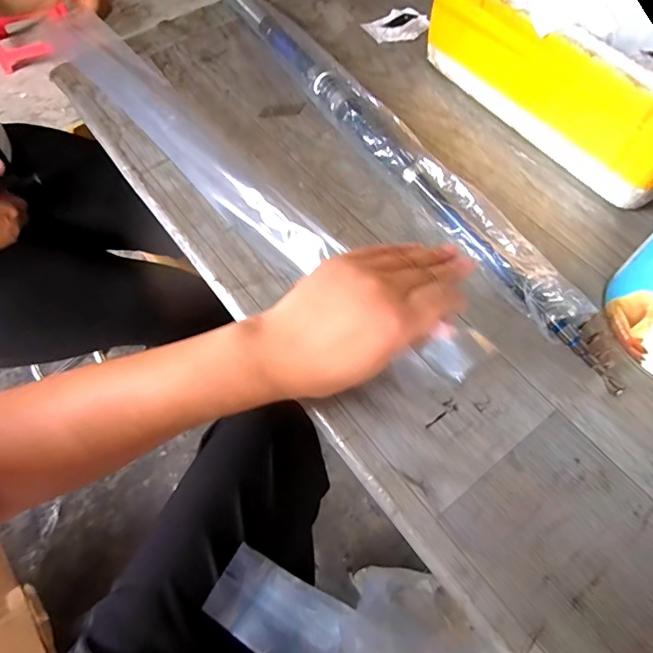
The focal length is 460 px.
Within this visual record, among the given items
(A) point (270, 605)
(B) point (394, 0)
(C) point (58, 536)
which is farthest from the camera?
(C) point (58, 536)

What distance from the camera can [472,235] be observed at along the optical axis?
348 millimetres

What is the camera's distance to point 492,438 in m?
0.310

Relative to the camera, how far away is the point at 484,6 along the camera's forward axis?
0.405 metres

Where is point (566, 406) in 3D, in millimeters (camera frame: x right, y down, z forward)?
(167, 56, 321)

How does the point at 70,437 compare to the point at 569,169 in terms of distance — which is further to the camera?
the point at 569,169

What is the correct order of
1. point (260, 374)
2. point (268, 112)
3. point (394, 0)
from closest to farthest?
point (260, 374), point (268, 112), point (394, 0)

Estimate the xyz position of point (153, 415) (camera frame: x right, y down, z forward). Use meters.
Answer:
(-0.102, 0.052, 0.269)

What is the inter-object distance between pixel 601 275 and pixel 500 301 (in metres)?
0.091

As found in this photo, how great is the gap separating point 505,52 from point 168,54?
0.364 meters

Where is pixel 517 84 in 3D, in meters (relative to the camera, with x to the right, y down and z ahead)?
(0.178, -0.227, 0.428)

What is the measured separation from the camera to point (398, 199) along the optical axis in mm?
412

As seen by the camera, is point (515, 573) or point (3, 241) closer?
point (515, 573)

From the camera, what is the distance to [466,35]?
1.437ft

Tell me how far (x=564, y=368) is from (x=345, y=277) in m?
0.184

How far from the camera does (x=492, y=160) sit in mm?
434

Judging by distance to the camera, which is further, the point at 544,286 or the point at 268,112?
the point at 268,112

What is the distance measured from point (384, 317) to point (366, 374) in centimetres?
3.8

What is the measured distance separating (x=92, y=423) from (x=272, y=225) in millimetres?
184

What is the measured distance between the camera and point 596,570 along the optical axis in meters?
0.273

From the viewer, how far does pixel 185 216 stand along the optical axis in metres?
0.405

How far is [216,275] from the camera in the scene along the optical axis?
0.375 m

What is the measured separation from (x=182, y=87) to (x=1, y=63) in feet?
5.881
